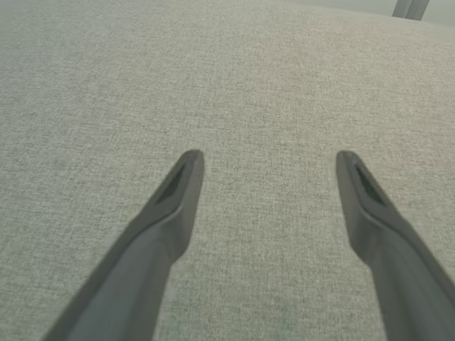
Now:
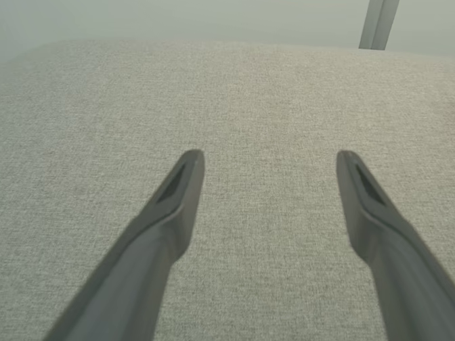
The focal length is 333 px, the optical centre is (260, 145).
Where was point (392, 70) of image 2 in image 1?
[438, 45]
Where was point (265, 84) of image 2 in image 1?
[291, 50]
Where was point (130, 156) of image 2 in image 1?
[124, 126]
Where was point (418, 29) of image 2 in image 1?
out of view
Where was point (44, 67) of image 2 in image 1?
[39, 12]
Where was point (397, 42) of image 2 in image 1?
[436, 15]
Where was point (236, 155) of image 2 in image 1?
[251, 135]
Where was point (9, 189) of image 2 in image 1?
out of view
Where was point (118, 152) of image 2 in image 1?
[111, 120]
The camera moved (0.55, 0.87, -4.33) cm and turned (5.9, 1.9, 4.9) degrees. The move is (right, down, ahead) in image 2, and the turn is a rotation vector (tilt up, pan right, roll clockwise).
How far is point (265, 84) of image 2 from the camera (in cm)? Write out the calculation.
Same point in image 1: (291, 50)
Lens distortion: small
Without the rotation = (291, 50) rotated by (-5.9, -1.9, -4.9) degrees = (273, 85)
Shift in x = 273 − 265 = 8 px, too small to triangulate
Depth ≈ 34.4 cm
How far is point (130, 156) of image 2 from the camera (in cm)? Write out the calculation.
Same point in image 1: (124, 126)
Lens distortion: small
Without the rotation = (124, 126) rotated by (-5.9, -1.9, -4.9) degrees = (111, 173)
Shift in x = 111 − 130 = -19 px
Pixels from centre = 111 − 260 = -149 px
Depth = (focal length × move right − pixels from centre × move ahead) / shift = (333 × 0.55 − (-149) × (-4.33)) / (-19) = (183.15 − 645.17) / (-19) = -462.02 / (-19) = 24.3 cm
